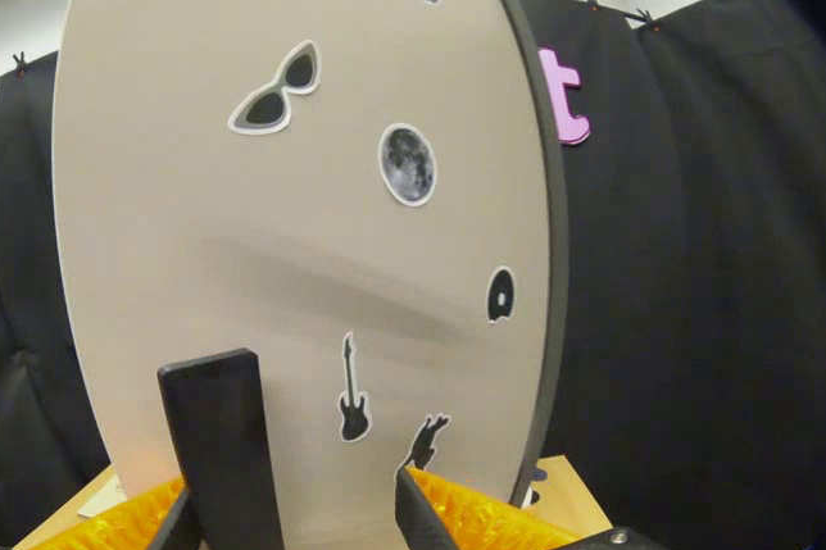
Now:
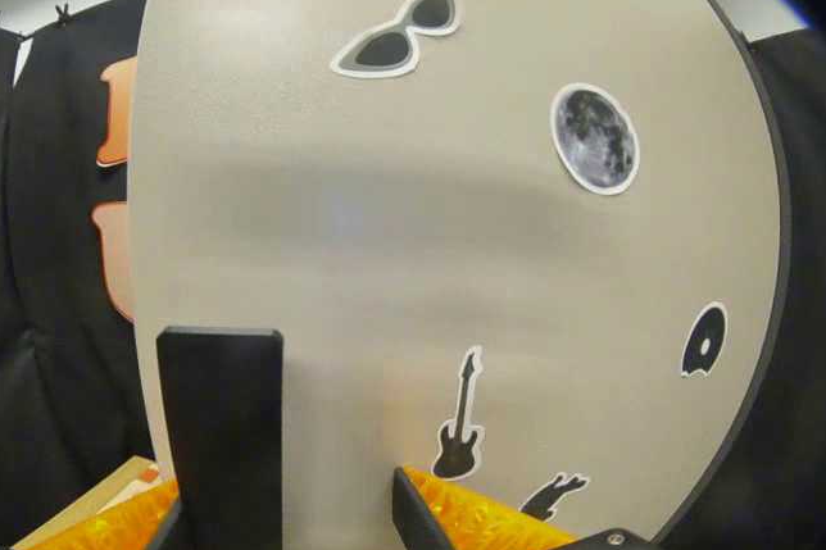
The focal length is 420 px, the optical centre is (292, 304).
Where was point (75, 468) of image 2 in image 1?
[72, 472]
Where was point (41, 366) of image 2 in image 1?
[34, 382]
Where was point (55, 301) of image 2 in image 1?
[41, 325]
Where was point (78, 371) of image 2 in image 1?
[67, 384]
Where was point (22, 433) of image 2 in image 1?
[23, 444]
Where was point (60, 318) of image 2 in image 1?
[47, 339]
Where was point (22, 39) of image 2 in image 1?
out of view
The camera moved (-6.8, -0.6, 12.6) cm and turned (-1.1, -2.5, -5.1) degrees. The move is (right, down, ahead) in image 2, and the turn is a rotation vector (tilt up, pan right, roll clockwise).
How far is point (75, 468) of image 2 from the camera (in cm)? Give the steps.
Match in image 1: (72, 472)
Lens distortion: too large to triangulate
Depth by eye ≈ 82.4 cm
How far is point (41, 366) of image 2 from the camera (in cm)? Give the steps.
Match in image 1: (34, 382)
Lens distortion: too large to triangulate
Depth by eye ≈ 80.9 cm
